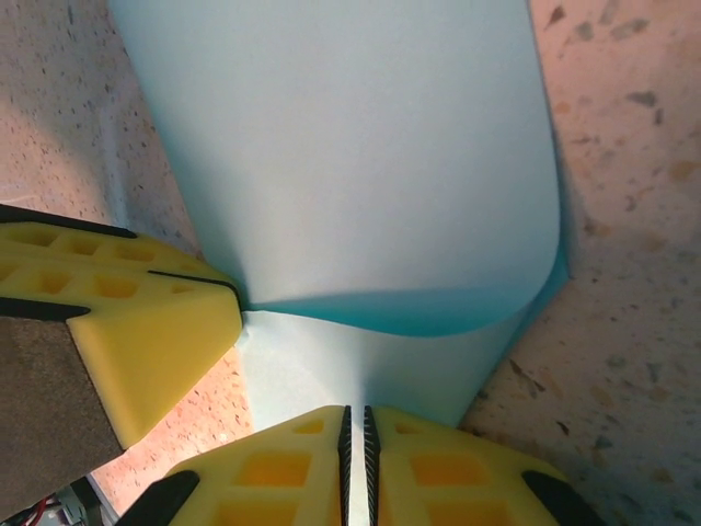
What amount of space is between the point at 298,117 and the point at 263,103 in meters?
0.011

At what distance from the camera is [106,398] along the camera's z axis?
87 mm

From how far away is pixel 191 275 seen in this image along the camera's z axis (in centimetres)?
11.1

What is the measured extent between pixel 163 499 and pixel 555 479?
0.054m

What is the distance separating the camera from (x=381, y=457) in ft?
0.220

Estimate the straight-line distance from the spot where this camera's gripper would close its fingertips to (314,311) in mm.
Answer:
27

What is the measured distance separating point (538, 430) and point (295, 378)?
0.200ft

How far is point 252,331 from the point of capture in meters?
0.118

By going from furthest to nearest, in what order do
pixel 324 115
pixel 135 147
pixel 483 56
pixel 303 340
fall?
pixel 135 147
pixel 303 340
pixel 324 115
pixel 483 56

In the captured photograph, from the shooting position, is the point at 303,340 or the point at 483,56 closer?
the point at 483,56

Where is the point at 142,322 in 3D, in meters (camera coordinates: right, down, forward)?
(-0.044, 0.012, 0.089)

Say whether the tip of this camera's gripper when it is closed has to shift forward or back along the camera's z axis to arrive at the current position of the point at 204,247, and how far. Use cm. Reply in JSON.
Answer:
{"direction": "forward", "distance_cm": 3.1}

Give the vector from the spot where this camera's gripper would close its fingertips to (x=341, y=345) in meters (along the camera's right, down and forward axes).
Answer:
(-0.004, -0.017, 0.003)

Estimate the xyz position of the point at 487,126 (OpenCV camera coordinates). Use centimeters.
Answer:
(2.0, -2.1, 6.3)

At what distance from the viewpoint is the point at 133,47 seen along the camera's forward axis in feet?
0.397

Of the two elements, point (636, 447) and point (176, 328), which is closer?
point (636, 447)

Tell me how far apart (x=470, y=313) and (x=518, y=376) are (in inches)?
0.50

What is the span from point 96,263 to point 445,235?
0.279 ft

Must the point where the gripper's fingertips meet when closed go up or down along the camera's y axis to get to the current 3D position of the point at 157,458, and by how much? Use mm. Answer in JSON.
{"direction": "down", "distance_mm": 57}

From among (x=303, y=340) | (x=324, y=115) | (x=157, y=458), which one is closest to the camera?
(x=324, y=115)

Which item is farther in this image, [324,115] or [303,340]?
[303,340]

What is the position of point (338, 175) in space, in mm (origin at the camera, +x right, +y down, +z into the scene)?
(-3, -18, 84)

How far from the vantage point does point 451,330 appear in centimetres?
7.6

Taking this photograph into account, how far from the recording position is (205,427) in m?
0.158

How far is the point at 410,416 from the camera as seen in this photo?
8.3 cm

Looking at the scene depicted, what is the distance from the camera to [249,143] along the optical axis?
99 mm

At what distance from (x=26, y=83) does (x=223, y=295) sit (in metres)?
0.161
